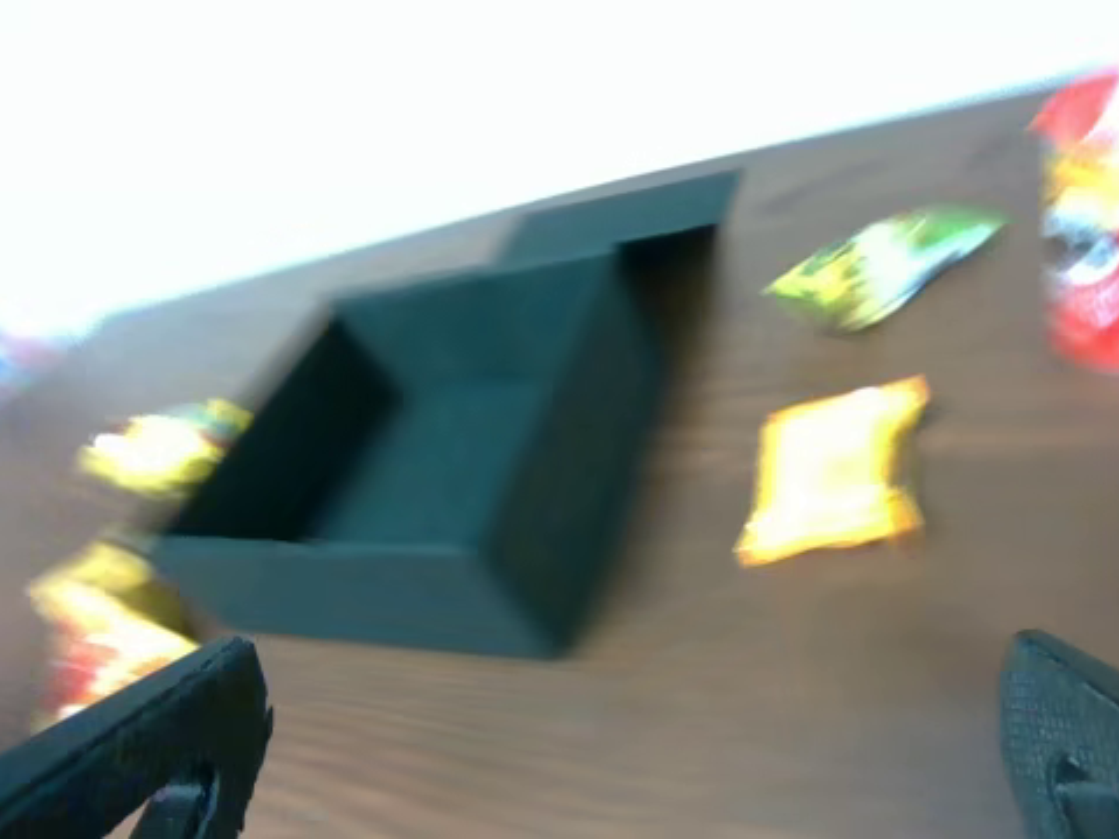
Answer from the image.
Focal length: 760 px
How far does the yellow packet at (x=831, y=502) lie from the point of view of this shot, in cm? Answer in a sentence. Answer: From the viewpoint of this photo, the yellow packet at (x=831, y=502) is 29.3 centimeters away.
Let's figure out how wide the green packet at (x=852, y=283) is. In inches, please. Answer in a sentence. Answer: To fit around the green packet at (x=852, y=283), the fingers should spread 1.6 inches.
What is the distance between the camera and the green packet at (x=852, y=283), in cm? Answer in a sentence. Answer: The green packet at (x=852, y=283) sits 37.4 centimeters from the camera.
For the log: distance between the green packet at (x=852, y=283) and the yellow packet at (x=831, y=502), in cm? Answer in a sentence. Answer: The distance of the green packet at (x=852, y=283) from the yellow packet at (x=831, y=502) is about 13.2 centimeters.
